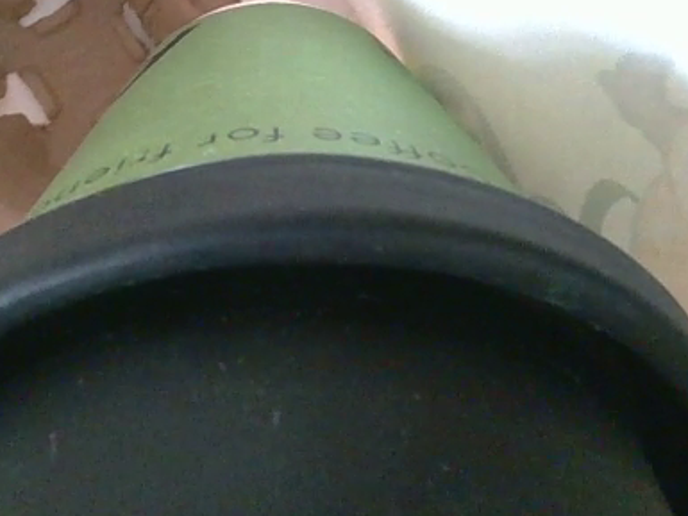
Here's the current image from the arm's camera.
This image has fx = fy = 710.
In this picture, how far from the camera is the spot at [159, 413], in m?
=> Approximately 0.053m
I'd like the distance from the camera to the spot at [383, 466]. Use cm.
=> Approximately 5.1cm
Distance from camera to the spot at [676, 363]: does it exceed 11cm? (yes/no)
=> No
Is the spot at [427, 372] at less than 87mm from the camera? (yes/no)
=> Yes
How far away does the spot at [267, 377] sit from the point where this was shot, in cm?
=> Approximately 5.3cm
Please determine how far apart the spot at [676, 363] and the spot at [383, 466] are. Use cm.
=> Approximately 3.1cm
